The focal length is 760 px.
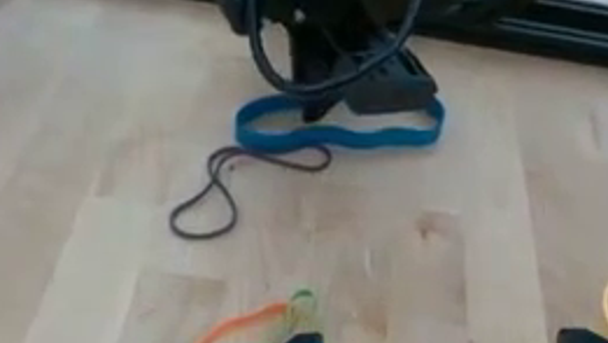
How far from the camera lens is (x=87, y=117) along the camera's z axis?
51.9 centimetres

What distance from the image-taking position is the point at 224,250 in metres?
0.447

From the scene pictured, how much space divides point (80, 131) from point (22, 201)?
6.9cm

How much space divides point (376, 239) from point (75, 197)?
18.3 cm

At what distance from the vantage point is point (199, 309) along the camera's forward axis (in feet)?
1.363

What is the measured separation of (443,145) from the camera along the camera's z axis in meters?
0.538

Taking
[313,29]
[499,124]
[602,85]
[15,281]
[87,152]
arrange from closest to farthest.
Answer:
[15,281]
[313,29]
[87,152]
[499,124]
[602,85]

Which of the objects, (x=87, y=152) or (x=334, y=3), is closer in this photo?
(x=334, y=3)

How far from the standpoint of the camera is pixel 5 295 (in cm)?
41.0

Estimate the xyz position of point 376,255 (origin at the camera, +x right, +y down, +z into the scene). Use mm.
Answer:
(44, 51, 455)

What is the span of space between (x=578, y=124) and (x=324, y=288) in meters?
0.267

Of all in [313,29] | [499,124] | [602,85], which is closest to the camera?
[313,29]

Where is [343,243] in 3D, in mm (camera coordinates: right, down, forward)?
(25, 45, 460)

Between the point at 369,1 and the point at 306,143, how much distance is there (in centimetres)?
16.5

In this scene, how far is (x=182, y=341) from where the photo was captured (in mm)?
399

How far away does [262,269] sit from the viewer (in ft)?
1.440

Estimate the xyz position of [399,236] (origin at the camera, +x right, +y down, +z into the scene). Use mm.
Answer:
(60, 41, 468)

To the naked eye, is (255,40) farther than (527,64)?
No

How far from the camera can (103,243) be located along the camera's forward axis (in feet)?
1.451

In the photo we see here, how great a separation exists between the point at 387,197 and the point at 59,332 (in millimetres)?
216

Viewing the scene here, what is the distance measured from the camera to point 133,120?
20.54 inches

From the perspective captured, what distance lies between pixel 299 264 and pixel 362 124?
0.456 ft

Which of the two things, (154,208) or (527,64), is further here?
(527,64)
